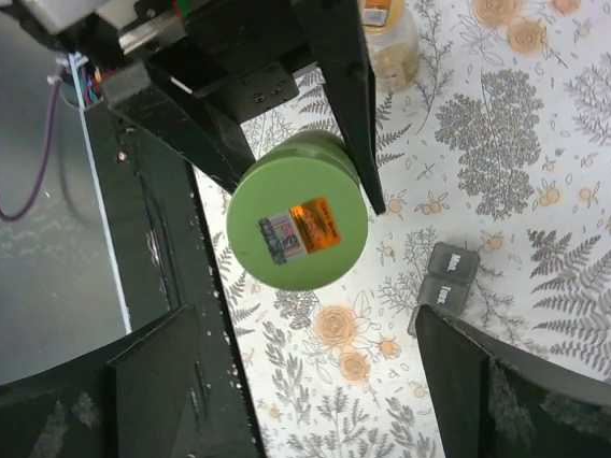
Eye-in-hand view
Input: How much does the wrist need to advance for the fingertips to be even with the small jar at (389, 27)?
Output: 24.9 cm
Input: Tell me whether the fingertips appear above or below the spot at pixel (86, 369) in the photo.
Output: Above
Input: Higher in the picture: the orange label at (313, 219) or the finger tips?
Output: The orange label at (313, 219)
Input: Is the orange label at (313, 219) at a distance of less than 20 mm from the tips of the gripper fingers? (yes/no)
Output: No
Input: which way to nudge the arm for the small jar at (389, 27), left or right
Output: Right
